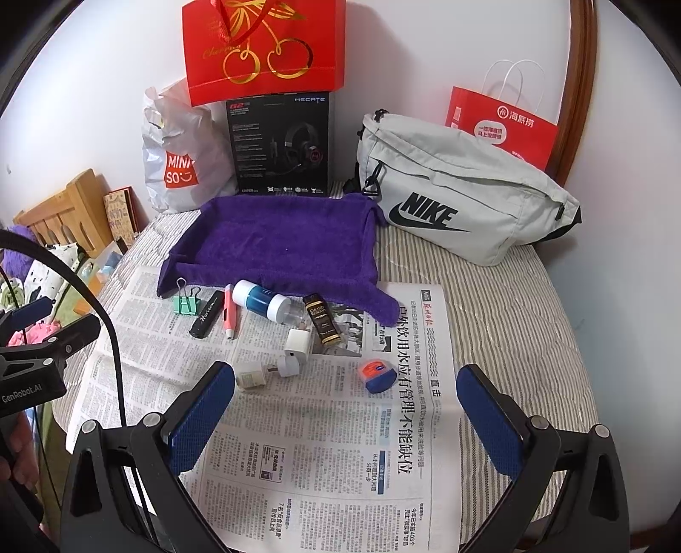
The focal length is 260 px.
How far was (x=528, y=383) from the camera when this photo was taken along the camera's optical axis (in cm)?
27.7

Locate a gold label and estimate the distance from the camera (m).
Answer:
[322, 319], 0.330 m

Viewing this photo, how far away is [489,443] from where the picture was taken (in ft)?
0.237

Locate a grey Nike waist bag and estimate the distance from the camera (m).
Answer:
(460, 204), 0.371 m

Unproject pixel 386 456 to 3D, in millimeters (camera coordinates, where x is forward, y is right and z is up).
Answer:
(229, 42, -173)

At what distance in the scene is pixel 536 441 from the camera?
0.053 m

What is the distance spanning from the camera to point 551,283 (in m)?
0.410

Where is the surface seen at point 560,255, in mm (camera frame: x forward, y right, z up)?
(501, 548, 86)

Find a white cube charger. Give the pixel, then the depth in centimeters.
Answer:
(298, 343), 29.0 centimeters

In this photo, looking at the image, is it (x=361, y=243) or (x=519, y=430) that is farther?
(x=361, y=243)

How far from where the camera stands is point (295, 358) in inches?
11.29

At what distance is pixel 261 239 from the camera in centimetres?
44.2

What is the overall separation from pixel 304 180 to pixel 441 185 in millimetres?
286

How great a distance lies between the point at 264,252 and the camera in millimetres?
419

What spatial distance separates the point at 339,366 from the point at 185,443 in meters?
0.246

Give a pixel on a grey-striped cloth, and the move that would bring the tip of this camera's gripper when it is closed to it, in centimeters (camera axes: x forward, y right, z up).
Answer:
(511, 306), offset (23.8, 26.8, 0.8)

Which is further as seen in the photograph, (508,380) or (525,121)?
(525,121)

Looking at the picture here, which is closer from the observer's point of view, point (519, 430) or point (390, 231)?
point (519, 430)

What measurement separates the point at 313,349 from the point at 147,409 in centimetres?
23.5

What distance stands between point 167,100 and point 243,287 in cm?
37.1

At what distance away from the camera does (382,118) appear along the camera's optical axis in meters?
0.397
